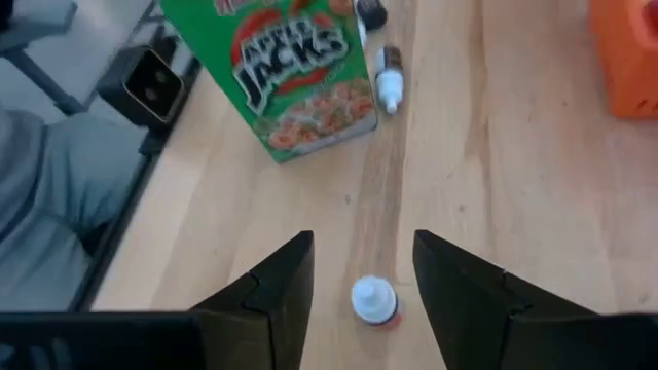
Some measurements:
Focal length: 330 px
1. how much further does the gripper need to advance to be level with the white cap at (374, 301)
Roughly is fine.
About 0.01 meters.
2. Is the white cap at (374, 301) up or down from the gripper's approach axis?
Down.
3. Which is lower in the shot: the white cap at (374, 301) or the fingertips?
The white cap at (374, 301).
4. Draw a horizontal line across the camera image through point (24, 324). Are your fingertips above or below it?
Above.
